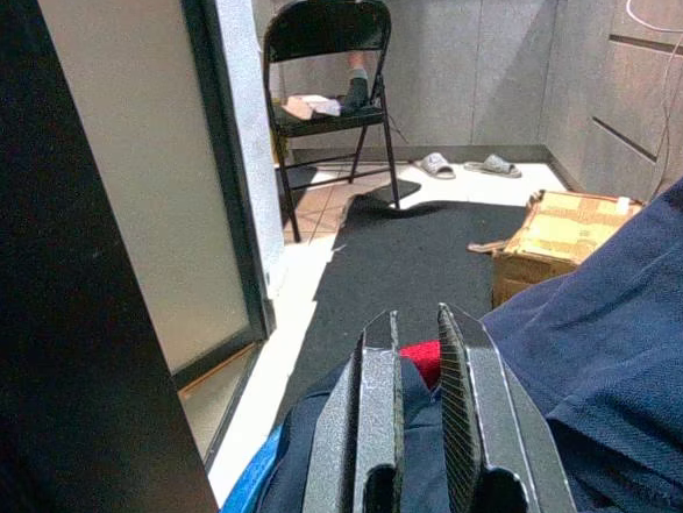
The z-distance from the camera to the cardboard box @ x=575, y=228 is 43.1 inches.
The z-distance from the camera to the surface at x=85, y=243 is 8.8 inches.
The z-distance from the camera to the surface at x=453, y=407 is 3.3 inches.
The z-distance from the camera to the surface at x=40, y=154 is 7.7 inches.
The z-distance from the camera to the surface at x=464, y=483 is 2.8 inches.
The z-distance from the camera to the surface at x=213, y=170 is 37.4 inches.
